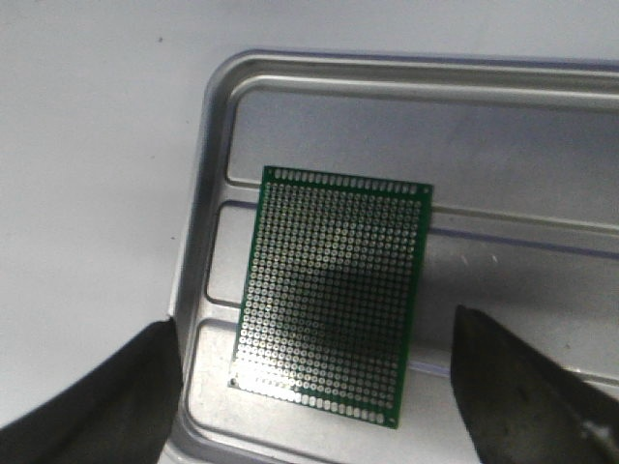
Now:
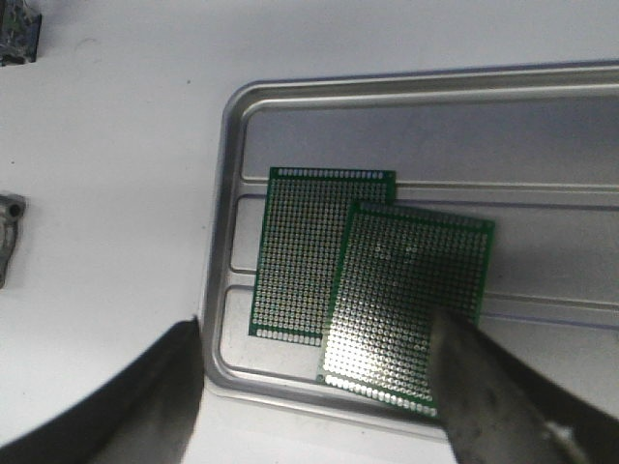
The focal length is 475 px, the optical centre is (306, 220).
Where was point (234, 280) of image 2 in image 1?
[210, 313]
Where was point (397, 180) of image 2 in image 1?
[436, 201]
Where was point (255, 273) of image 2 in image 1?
[240, 306]
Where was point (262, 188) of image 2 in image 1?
[254, 195]
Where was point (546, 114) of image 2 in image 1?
out of view
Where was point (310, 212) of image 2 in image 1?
[317, 231]
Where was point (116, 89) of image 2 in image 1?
[62, 40]
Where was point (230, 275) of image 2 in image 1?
[205, 305]
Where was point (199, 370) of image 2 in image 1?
on the gripper
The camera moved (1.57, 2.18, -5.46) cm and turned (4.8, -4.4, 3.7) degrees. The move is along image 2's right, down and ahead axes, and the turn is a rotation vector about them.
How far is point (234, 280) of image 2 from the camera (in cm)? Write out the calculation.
Match in image 1: (210, 313)
Lens distortion: small
Without the rotation = (210, 313) rotated by (-4.8, 4.4, -3.7) degrees = (253, 359)
Disparity in y = 359 − 280 = 79 px
Pixels from centre = 359 − 220 = 139 px
Depth = (focal length × move down − pixels from centre × move ahead) / disparity = (475 × 2.18 − 139 × (-5.46)) / 79 = (1035.5 − (-758.94)) / 79 = 1794.44 / 79 = 22.7 cm
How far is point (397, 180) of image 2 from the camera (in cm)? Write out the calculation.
Match in image 1: (436, 201)
Lens distortion: small
Without the rotation = (436, 201) rotated by (-4.8, 4.4, -3.7) degrees = (476, 231)
Disparity in x = 476 − 397 = 79 px
Pixels from centre = 476 − 306 = 170 px
Depth = (focal length × move right − pixels from centre × move ahead) / disparity = (475 × 1.57 − 170 × (-5.46)) / 79 = (745.75 − (-928.2)) / 79 = 1673.95 / 79 = 21.2 cm
